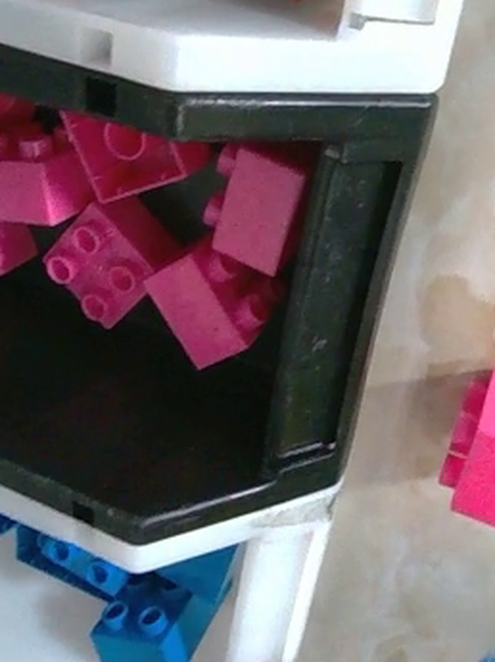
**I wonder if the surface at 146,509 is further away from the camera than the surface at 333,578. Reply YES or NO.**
NO

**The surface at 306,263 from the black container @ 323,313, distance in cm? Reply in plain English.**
Around 1.5 centimeters.

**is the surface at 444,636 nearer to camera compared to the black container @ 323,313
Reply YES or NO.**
NO

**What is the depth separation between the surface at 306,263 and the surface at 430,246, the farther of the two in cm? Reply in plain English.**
The surface at 430,246 is 3.1 centimeters farther back.

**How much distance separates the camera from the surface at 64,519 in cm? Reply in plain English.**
Around 21.2 centimeters.

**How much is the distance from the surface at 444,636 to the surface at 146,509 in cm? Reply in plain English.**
About 14.5 centimeters.

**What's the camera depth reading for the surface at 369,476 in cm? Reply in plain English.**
Its depth is about 26.4 centimeters.

